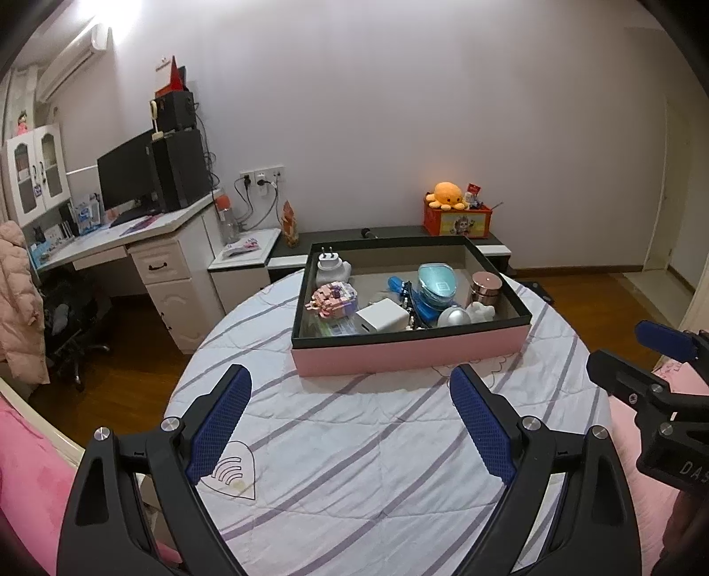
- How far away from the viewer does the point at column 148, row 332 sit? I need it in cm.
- Looks like 145.4 centimetres.
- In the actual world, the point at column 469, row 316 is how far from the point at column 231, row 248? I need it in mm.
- I'd say 1233 millimetres.
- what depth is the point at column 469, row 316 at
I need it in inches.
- Its depth is about 11.9 inches.
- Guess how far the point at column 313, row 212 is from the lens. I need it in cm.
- Depth: 142.1 centimetres.
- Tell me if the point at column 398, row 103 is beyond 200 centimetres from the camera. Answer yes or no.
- No
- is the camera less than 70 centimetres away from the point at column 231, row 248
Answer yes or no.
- No
